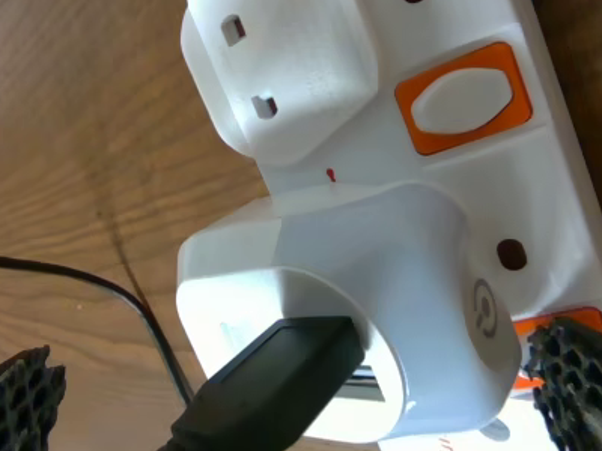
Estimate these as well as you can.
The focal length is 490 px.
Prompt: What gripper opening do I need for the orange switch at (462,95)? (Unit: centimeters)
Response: About 1.5 centimeters across.

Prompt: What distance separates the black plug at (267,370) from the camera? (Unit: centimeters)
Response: Depth: 7.0 centimeters.

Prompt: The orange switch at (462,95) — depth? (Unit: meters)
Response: 0.089 meters, roughly.

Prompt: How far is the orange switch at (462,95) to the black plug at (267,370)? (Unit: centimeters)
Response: 5.9 centimeters or so.

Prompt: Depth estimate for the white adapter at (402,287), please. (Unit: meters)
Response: 0.074 meters.

